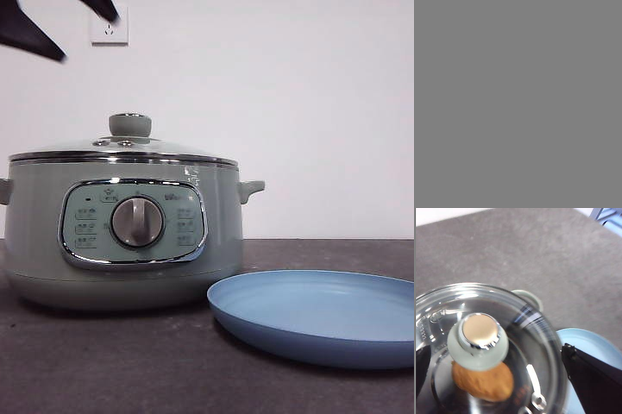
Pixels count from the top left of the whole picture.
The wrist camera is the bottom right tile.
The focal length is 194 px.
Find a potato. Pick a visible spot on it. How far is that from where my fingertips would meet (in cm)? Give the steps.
Where the fingertips would meet: at (497, 350), depth ≈ 13.3 cm
Potato: at (483, 382), depth ≈ 26.5 cm
Forward = object depth - fingertip depth = 26.5 - 13.3 = 13.2 cm
Right of the fingertips ≈ -1.8 cm
Down from the fingertips ≈ 6.9 cm
Straight-line distance = sqrt(forward^2 + right^2 + down^2) = sqrt(13.2^2 + (-1.8)^2 + 6.9^2) = 15.0 cm
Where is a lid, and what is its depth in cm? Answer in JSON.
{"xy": [421, 324], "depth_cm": 28.4}
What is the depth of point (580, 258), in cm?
65.2
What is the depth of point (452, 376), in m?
0.292
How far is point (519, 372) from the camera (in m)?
0.303
